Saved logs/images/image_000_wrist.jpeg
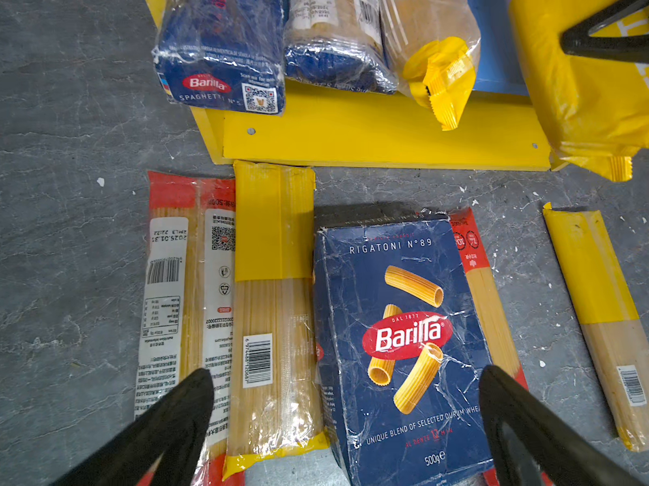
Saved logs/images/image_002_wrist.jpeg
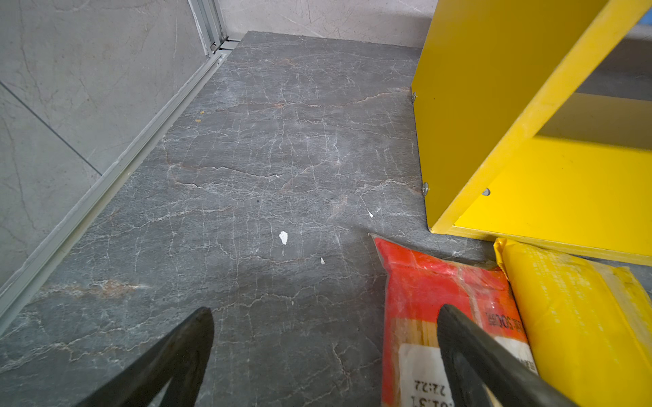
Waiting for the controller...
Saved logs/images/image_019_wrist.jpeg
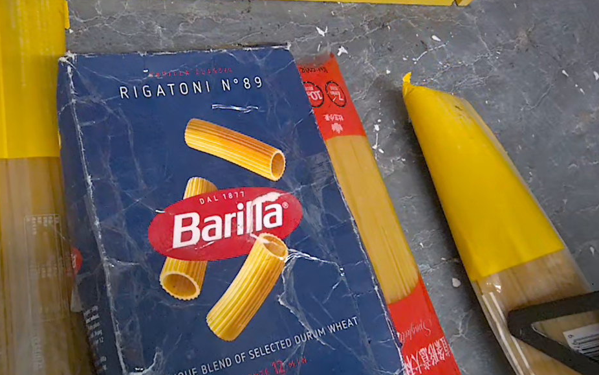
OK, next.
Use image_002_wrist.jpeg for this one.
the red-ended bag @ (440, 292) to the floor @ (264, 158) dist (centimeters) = 17.4
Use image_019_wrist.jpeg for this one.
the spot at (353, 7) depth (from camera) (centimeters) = 42.8
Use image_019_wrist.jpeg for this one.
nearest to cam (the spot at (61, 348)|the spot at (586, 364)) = spot at (61, 348)
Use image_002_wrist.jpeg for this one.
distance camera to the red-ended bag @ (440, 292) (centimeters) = 12.2
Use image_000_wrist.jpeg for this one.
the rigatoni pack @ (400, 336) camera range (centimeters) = 24.0
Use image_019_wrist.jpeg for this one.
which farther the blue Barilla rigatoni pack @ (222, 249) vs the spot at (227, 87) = spot at (227, 87)
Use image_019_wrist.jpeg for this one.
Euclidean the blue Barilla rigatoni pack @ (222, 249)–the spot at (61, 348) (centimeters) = 9.5
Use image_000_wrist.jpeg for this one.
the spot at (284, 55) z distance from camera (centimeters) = 16.8
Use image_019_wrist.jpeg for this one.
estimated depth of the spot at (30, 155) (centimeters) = 22.6
